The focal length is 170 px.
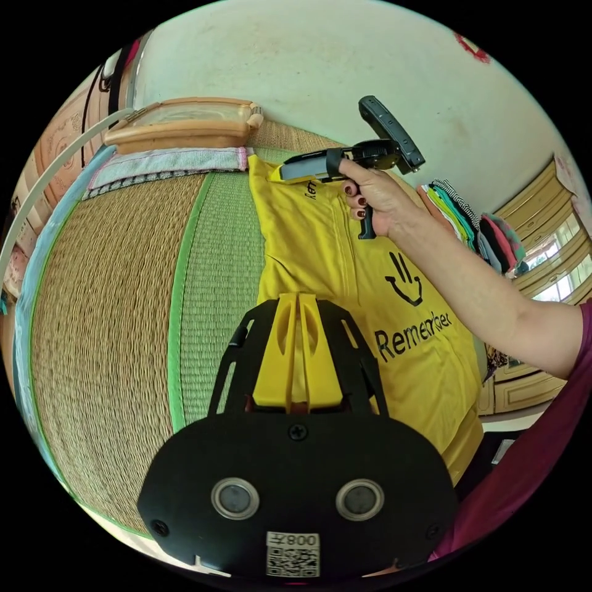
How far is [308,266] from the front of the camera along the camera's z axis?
0.842 ft

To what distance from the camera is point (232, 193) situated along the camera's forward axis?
0.892 feet

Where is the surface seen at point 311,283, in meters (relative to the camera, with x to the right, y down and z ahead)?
(0.017, -0.025, 0.246)

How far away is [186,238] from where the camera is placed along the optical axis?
21.0cm

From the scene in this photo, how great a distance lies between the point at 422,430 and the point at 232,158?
0.674 metres

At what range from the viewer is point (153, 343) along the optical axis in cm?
15.5

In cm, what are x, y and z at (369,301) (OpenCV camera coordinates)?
(12.4, 0.2, 29.0)

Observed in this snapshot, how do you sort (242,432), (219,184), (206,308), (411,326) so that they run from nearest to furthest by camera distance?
(242,432), (206,308), (219,184), (411,326)

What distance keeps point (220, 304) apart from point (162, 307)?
75 mm

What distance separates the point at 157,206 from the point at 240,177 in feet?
0.576

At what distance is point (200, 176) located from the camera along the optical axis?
259 mm

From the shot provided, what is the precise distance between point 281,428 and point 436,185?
130.5 cm

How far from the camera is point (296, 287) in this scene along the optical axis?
0.231 m

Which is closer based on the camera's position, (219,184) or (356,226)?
(219,184)

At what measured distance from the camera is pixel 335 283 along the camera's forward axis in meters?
0.267

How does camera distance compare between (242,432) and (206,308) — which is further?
(206,308)

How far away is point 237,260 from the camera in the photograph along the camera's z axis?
0.231 metres

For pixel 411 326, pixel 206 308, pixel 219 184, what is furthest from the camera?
pixel 411 326

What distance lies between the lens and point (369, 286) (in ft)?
0.999

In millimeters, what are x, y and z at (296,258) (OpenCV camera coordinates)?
(-4, -64, 252)

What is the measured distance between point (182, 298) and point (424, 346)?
0.451 meters

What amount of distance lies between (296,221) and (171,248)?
0.676 ft

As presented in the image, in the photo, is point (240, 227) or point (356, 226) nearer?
point (240, 227)
